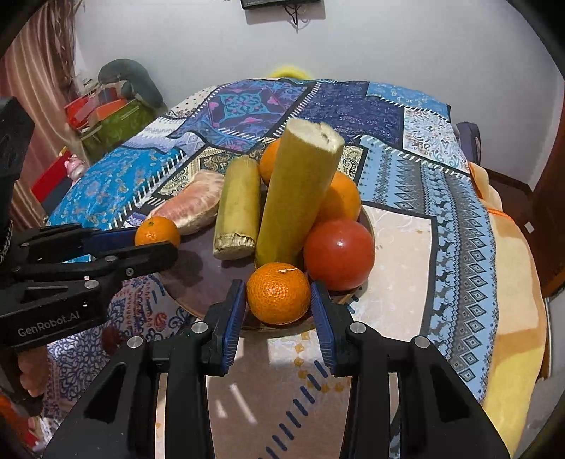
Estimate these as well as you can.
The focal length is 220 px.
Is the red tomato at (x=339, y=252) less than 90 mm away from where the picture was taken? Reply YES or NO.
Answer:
NO
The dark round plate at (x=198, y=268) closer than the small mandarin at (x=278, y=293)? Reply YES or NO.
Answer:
NO
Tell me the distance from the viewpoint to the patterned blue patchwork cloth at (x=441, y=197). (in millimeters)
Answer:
That's 201 mm.
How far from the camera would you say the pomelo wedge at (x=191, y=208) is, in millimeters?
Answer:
That's 188 mm.
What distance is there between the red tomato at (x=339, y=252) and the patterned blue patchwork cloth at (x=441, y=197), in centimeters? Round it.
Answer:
About 18 cm, straight-line.
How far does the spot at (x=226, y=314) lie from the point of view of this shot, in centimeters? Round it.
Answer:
About 9 cm from the camera.
